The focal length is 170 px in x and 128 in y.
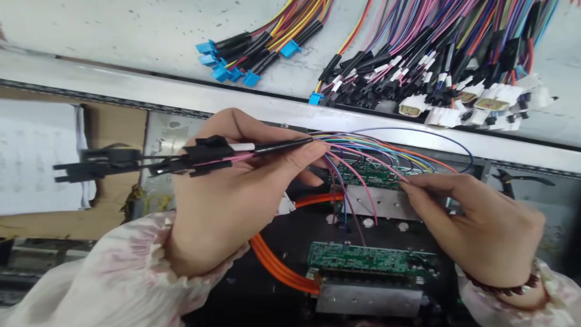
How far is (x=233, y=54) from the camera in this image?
0.211 metres

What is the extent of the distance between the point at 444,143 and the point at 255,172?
0.222m

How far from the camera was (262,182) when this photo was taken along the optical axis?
10.4 cm

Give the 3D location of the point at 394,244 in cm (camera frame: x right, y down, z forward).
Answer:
(12.9, 13.4, 19.5)

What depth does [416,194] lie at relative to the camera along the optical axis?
135mm

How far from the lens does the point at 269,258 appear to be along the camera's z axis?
191mm

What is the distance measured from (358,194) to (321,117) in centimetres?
11.8

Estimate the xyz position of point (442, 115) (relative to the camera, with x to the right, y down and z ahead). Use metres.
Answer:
(0.175, -0.073, 0.163)

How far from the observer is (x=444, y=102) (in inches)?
6.08

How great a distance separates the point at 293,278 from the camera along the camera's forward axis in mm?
192

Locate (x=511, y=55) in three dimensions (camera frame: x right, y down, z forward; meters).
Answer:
(0.230, -0.150, 0.129)

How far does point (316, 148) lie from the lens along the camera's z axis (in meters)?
0.116

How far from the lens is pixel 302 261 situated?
210mm

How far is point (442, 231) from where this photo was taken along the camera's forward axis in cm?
11.9
